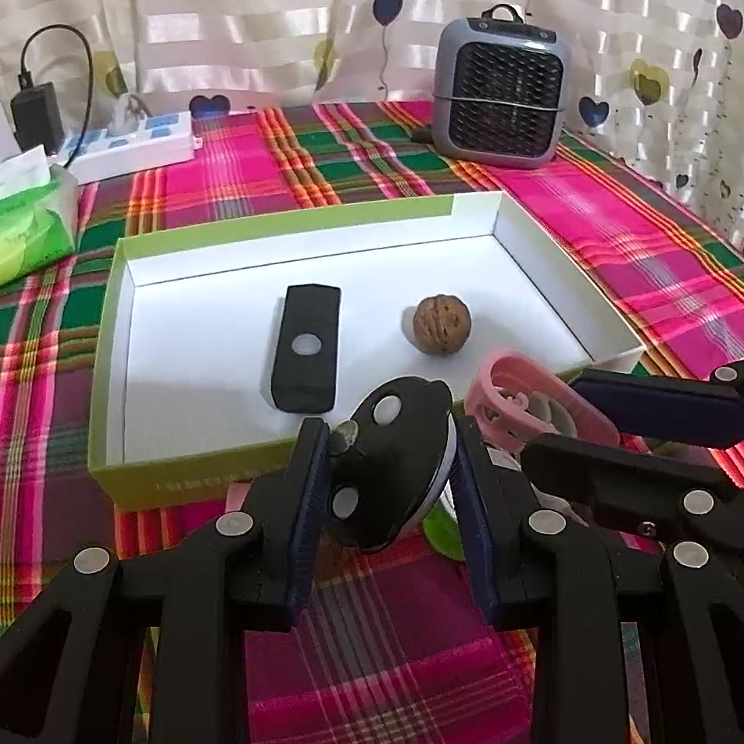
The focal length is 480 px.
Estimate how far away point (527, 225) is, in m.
0.287
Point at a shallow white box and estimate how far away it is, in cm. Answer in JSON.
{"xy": [185, 420], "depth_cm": 19.8}
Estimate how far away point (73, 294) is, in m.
0.254
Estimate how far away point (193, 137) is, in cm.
43.3
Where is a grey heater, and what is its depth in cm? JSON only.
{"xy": [502, 75], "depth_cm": 36.5}
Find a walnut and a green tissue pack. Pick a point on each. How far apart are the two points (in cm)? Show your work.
Walnut: pixel (441, 318), depth ≈ 23.0 cm
Green tissue pack: pixel (7, 223), depth ≈ 24.7 cm
Gap across the image ≈ 29.0 cm
Depth gap = 24.7 - 23.0 = 1.7 cm
Straight-line distance = sqrt(gap across the image^2 + depth gap^2) = sqrt(29.0^2 + 1.7^2) = 29.0 cm
